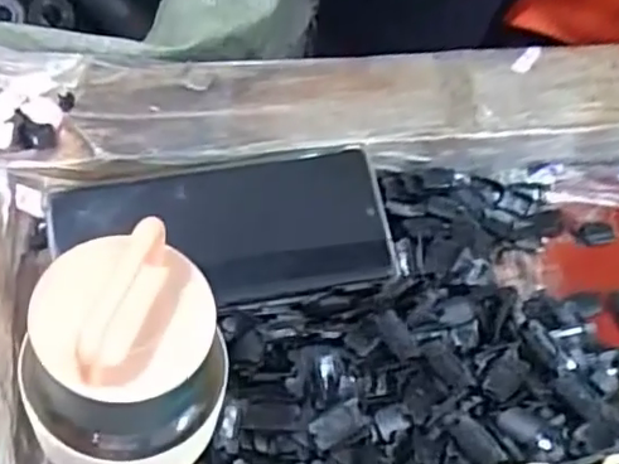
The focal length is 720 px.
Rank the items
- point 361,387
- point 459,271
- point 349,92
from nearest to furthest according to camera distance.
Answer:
1. point 361,387
2. point 459,271
3. point 349,92

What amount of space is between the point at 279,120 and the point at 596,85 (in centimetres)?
18.1

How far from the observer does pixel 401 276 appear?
1.170 feet

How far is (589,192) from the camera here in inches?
17.20

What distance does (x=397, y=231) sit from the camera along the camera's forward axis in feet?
1.225

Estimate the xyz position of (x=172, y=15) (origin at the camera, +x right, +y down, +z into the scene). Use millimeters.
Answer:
(-88, -135, 461)

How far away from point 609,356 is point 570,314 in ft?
0.098

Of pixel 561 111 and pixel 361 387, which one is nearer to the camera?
pixel 361 387

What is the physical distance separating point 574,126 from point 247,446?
9.90 inches

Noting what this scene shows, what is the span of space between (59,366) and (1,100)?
0.218 metres

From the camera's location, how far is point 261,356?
321 mm

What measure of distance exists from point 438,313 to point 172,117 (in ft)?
0.545

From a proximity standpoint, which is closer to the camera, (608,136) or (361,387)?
(361,387)

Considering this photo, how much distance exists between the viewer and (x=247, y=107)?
1.273 ft

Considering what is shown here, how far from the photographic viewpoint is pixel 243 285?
0.346m

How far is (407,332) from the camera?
32.7 centimetres

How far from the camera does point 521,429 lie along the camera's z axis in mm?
322

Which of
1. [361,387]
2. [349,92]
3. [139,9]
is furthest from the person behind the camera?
[139,9]

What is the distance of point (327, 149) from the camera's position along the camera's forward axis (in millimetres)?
383

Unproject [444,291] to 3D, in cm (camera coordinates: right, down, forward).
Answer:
(6.2, 2.9, 35.1)

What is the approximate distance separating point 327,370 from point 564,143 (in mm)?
199

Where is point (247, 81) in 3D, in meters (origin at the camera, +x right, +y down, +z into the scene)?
(-0.035, -0.081, 0.399)

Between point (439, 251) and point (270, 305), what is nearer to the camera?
point (270, 305)
